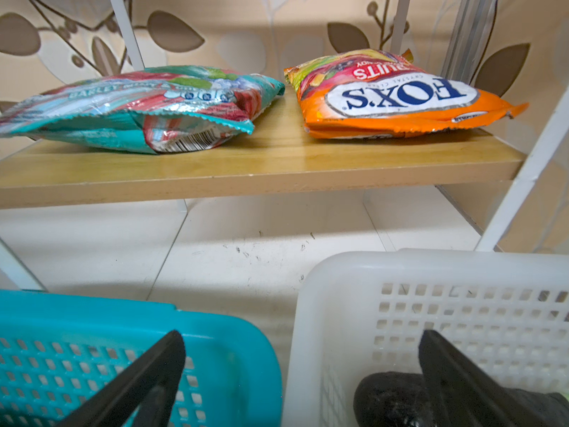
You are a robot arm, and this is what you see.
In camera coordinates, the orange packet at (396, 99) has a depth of 0.139m.
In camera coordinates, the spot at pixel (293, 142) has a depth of 0.145m.
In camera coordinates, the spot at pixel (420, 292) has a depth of 0.145m.
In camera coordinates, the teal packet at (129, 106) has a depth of 0.118m.
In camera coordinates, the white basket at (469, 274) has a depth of 0.137m.
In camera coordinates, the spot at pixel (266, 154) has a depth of 0.133m.
